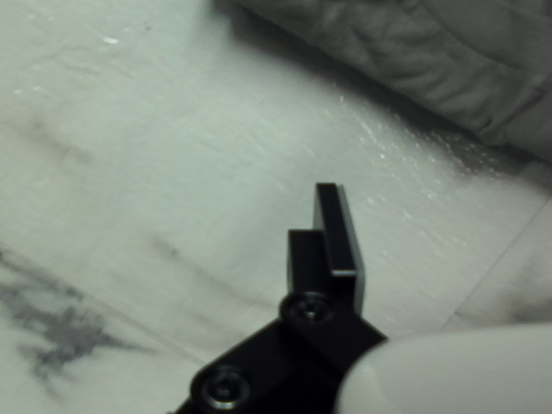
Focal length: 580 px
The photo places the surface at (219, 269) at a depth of 26.7cm.
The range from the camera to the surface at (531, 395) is 6.9cm.
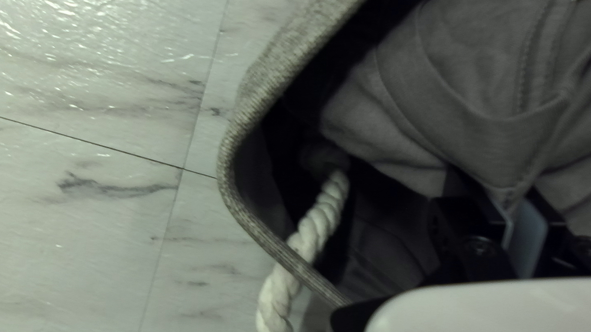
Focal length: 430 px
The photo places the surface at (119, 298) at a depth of 27.9cm.
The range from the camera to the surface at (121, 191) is 27.2cm.
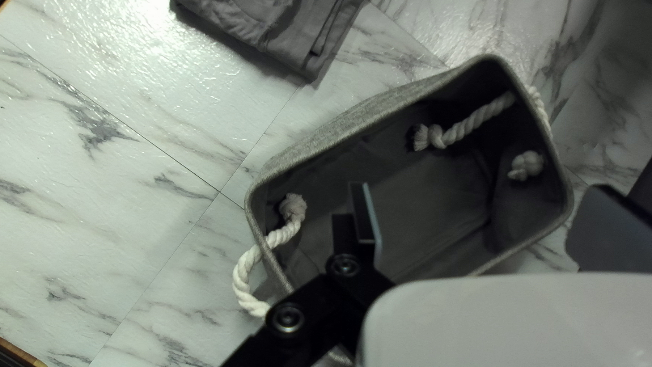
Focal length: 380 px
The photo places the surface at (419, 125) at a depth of 48.1cm.
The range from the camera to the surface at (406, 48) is 49.6cm.
